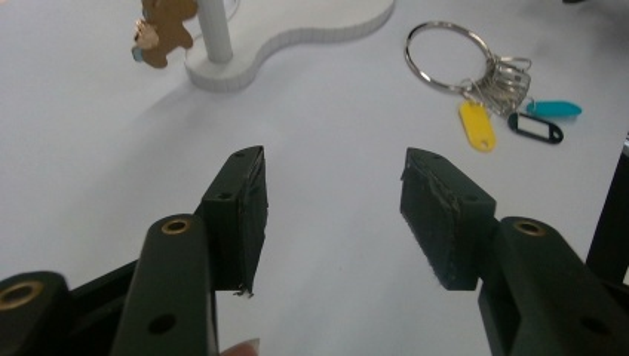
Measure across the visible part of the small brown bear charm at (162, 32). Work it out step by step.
True size ≈ 3.4 cm
Endpoints: (136, 30), (190, 35)
Size in pixels = √((190 - 136)² + (35 - 30)²) = 54 px
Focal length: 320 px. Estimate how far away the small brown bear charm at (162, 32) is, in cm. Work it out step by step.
Depth = focal length × true size / size in pixels = 320 × 3.4 / 54 = 20.1 cm
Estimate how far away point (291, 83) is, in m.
0.27
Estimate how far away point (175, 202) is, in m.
0.22
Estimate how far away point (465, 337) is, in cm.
19.5
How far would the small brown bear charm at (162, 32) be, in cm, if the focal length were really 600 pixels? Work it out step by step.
Depth = focal length × true size / size in pixels = 600 × 3.4 / 54 = 37.8 cm
